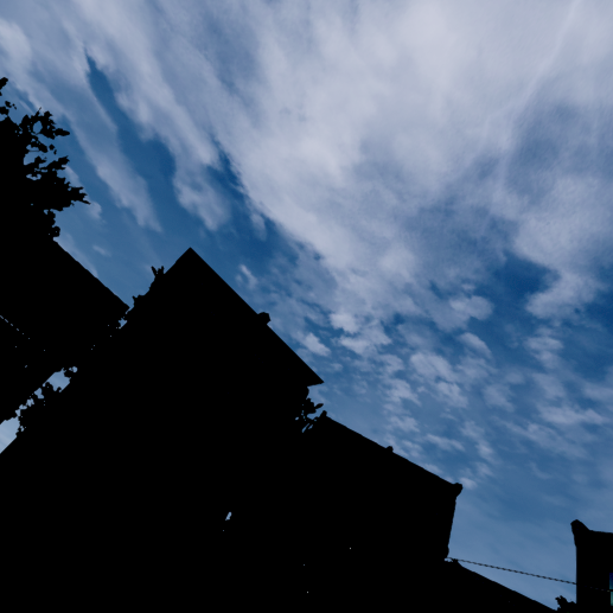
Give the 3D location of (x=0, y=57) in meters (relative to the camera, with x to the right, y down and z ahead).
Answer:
(-59.76, -48.03, 74.33)

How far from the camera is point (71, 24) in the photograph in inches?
3155

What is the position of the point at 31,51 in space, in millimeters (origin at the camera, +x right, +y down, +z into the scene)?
(-55346, -50618, 77014)

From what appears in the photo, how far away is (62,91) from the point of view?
80.5m

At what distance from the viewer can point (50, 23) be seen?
7821 cm

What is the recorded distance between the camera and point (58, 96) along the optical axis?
263 ft

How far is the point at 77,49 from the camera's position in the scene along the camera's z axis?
81150 millimetres

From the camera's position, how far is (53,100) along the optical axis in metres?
79.8

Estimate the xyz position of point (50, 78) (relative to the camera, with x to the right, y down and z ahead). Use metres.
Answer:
(-53.09, -46.51, 79.16)

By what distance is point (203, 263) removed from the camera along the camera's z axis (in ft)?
70.9

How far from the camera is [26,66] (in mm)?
76838

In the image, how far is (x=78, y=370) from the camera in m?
13.1
